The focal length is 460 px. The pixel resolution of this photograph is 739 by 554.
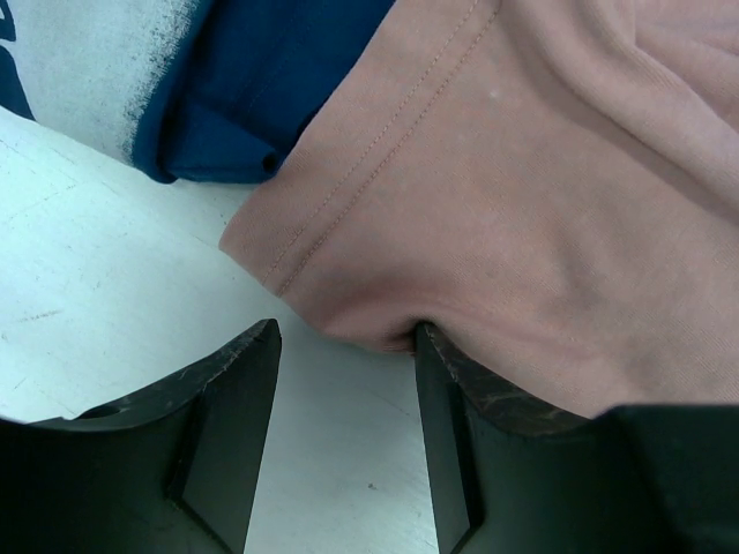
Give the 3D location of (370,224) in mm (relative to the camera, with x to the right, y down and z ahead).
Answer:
(3, -19, 149)

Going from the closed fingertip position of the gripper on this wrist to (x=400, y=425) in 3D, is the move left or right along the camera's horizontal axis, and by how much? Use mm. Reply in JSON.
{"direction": "right", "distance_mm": 19}

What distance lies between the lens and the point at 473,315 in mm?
150

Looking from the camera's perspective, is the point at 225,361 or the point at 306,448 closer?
the point at 225,361

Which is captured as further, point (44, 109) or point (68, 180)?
point (68, 180)

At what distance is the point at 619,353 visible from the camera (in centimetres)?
14.9

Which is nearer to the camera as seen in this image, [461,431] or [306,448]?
[461,431]

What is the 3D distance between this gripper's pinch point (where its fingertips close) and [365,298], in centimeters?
1.4

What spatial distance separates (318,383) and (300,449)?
0.025m

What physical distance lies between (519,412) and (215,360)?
0.068 m

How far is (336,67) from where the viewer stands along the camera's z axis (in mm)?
145

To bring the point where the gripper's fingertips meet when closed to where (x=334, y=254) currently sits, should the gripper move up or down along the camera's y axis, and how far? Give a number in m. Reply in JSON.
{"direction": "up", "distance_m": 0.026}

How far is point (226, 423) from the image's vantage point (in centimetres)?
9.6

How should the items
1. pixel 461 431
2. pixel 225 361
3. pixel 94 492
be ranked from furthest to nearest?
pixel 225 361 → pixel 461 431 → pixel 94 492

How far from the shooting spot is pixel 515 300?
150mm

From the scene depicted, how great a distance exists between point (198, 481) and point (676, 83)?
0.166 meters

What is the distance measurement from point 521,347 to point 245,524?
9.8 centimetres

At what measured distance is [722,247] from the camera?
14.3 centimetres

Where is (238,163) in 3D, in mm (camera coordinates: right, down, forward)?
(-36, -34, 132)

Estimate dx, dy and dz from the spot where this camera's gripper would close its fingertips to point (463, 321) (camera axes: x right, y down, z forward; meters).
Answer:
(0.039, -0.004, -0.001)

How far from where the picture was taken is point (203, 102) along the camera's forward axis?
13.9 cm

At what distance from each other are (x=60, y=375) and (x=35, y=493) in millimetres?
146

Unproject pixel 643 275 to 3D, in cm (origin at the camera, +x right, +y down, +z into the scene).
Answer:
(9.2, -0.2, 14.5)

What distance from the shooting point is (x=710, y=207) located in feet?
0.467

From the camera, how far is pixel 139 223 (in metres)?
0.160

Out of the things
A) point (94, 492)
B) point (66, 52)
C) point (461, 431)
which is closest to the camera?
point (94, 492)
